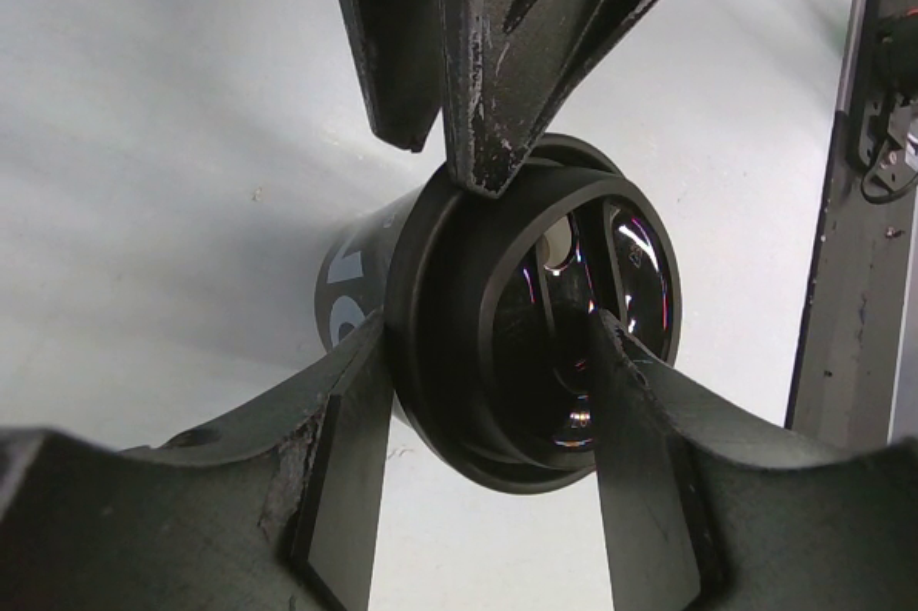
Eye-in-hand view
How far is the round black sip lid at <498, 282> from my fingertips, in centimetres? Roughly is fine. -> Something like 3 centimetres.
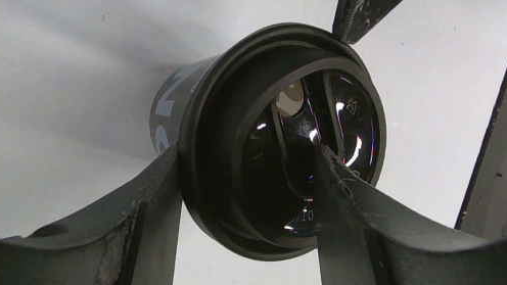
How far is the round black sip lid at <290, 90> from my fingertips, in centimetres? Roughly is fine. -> Something like 3 centimetres.
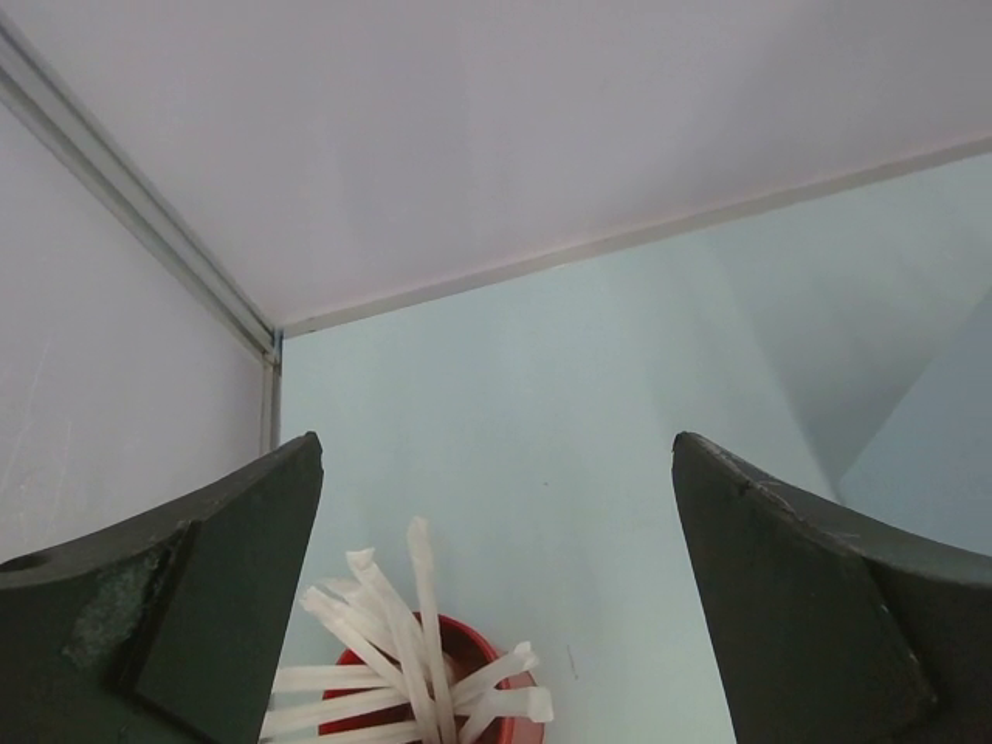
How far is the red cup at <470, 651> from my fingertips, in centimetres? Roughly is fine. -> Something like 25 centimetres.
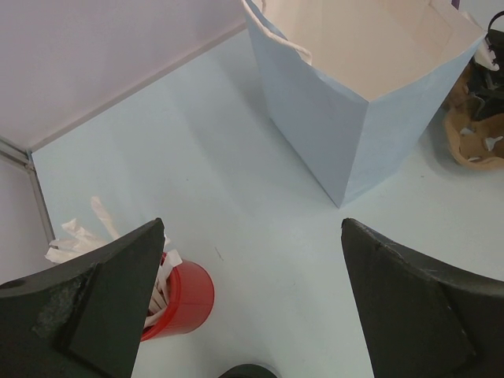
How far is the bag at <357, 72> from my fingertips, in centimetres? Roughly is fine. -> Something like 35 centimetres.
